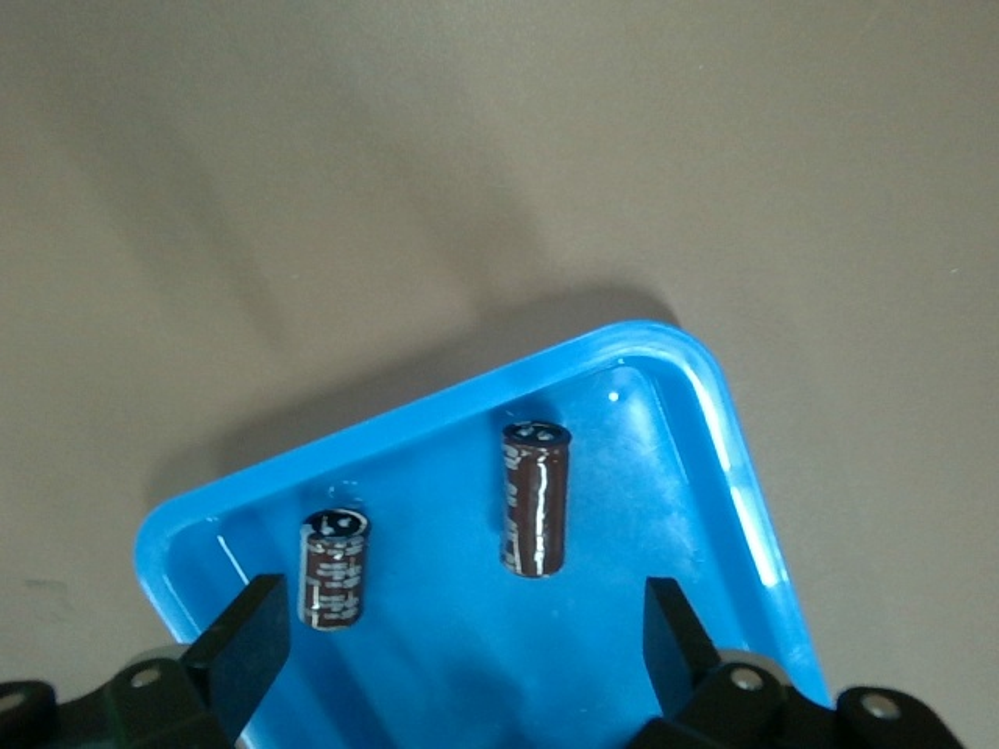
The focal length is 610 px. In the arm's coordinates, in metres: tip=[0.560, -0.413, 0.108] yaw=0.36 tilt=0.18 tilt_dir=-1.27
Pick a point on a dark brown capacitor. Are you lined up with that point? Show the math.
Dark brown capacitor: at (536, 445)
Where the gripper would land: (483, 453)
Gap right in the image: about 0.022 m
Gap up in the image: about 0.014 m
Image right, in the arm's axes = (cos(yaw), sin(yaw)) = (cos(0.36), sin(0.36)) = (0.936, 0.352)
Image up, in the arm's axes = (-sin(yaw), cos(yaw)) = (-0.352, 0.936)
Move = gap right * image right + gap up * image up = 0.022 * (0.936, 0.352) + 0.014 * (-0.352, 0.936) = (0.016, 0.021) m
Goal = tip + move = (0.560, -0.413) + (0.016, 0.021) = (0.576, -0.392) m
Distance to move = sqrt(0.016^2 + 0.021^2) = 0.026 m
Lined up (within 0.02 m)? 0.026 >= 0.02, so no
